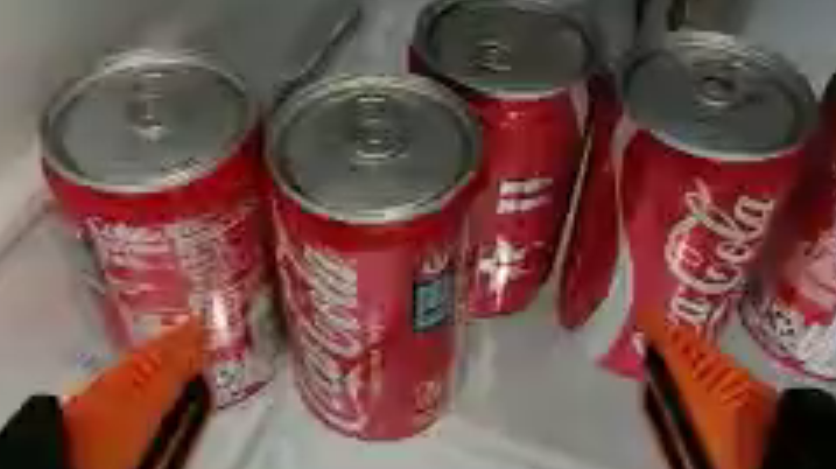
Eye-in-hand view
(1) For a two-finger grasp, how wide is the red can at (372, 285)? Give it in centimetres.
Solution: 4.6 centimetres
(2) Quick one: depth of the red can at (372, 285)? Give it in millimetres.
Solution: 200 millimetres
